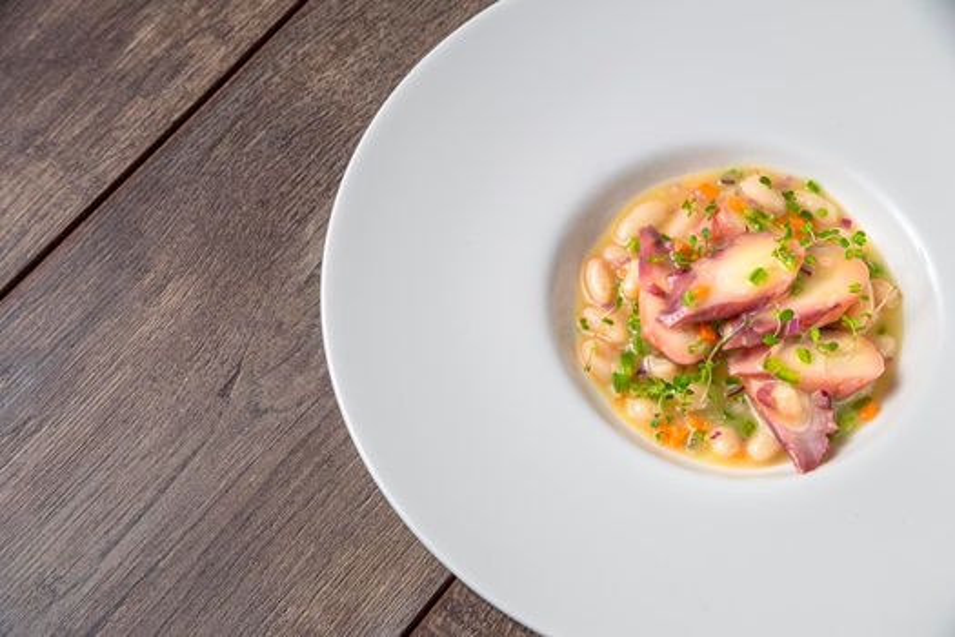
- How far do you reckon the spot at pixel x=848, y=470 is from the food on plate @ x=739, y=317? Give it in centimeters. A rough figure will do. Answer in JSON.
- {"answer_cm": 6}
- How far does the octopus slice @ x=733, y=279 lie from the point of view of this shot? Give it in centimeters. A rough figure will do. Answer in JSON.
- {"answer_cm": 57}
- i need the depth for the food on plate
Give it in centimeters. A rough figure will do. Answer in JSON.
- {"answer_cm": 57}
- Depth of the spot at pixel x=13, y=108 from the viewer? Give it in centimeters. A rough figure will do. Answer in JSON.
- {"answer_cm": 65}
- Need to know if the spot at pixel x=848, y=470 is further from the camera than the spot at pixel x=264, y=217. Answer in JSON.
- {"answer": false}
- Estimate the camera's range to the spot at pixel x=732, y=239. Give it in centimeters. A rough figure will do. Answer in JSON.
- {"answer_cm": 59}
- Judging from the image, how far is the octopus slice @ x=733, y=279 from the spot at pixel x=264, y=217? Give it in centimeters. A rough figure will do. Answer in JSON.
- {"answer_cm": 18}
